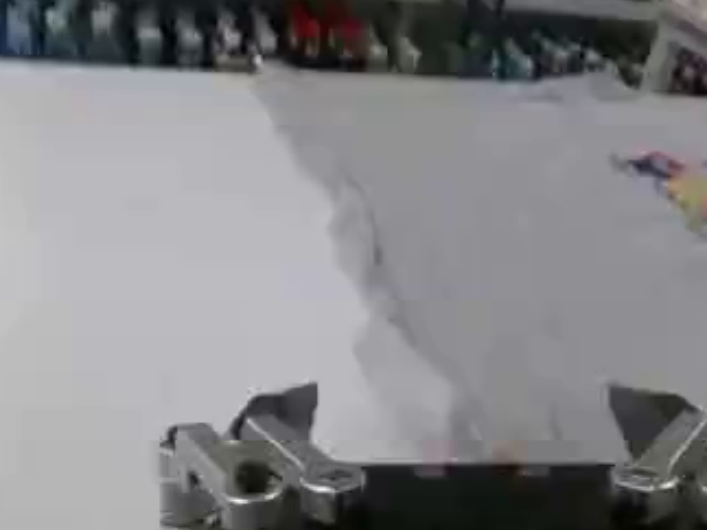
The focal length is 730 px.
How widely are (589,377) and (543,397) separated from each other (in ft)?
0.104

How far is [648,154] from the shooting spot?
60.5cm

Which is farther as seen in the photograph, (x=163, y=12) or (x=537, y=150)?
(x=163, y=12)

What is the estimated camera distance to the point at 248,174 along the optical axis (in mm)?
478

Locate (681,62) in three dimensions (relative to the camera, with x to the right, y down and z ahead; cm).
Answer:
(77.5, -47.7, 160.9)

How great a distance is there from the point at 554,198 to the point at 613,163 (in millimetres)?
105

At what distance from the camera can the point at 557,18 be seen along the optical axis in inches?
65.21

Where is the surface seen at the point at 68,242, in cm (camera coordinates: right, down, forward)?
(-14.7, -1.3, 39.3)

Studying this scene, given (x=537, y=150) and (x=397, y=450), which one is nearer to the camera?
(x=397, y=450)

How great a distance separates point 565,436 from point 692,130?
1.558ft

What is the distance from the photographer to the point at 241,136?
0.522 meters

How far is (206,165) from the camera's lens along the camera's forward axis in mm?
482

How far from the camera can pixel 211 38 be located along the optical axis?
136.3cm

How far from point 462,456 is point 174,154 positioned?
290 mm

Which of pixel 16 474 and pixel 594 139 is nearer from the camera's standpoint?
pixel 16 474

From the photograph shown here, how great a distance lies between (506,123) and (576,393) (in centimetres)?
32.6

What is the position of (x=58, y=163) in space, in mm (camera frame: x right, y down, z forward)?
(-180, -63, 458)

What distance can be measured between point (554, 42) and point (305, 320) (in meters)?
1.441

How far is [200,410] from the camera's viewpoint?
0.307 metres

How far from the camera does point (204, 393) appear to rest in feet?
1.035

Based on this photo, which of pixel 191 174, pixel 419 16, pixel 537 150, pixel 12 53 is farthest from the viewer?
pixel 419 16

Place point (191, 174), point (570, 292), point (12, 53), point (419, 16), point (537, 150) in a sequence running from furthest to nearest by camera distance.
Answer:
point (419, 16) > point (12, 53) > point (537, 150) > point (191, 174) > point (570, 292)

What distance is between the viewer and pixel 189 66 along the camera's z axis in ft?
4.477
